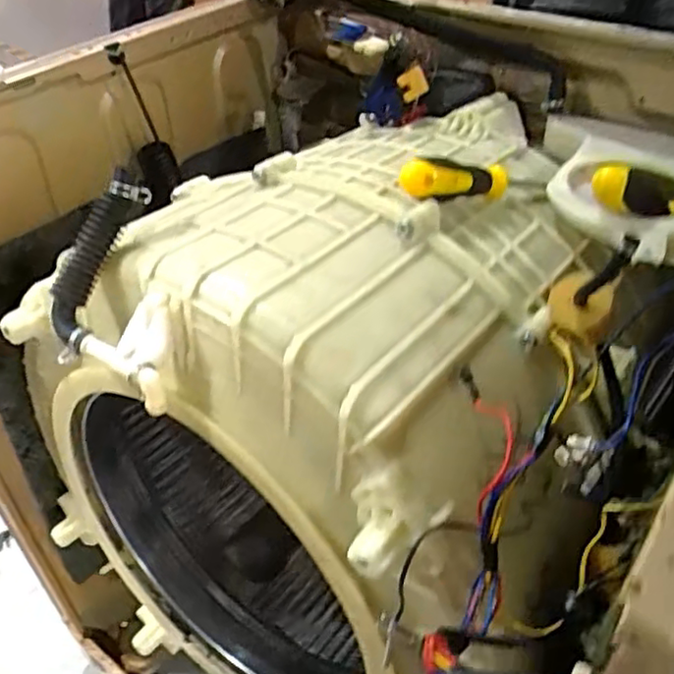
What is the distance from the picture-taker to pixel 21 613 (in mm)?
1012

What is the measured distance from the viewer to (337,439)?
0.376 m

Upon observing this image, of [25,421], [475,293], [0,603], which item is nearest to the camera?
[475,293]

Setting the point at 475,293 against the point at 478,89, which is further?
the point at 478,89

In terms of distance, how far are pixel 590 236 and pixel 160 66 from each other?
434mm

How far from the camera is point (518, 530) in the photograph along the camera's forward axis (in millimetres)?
398

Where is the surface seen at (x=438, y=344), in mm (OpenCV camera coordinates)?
(63, 5, 410)

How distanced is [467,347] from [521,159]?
0.263m

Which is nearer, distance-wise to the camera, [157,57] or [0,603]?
[157,57]

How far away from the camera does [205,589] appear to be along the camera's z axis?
700 mm

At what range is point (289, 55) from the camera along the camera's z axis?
0.770 metres

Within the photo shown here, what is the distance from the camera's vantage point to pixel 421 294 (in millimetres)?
430

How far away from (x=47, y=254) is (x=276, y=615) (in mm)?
473

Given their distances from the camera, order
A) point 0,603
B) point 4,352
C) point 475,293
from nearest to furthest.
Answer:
point 475,293
point 4,352
point 0,603

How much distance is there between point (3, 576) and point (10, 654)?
0.415ft

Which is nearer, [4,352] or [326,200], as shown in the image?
[326,200]

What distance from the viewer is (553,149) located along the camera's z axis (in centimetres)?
66.2

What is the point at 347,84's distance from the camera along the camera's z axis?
768 millimetres

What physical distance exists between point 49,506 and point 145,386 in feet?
1.471

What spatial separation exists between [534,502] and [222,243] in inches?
10.29

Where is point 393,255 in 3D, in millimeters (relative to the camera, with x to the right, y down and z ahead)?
(38, -54, 441)

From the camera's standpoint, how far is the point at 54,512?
2.515 feet

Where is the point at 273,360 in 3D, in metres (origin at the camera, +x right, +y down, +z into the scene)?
(-0.036, 0.013, 0.379)
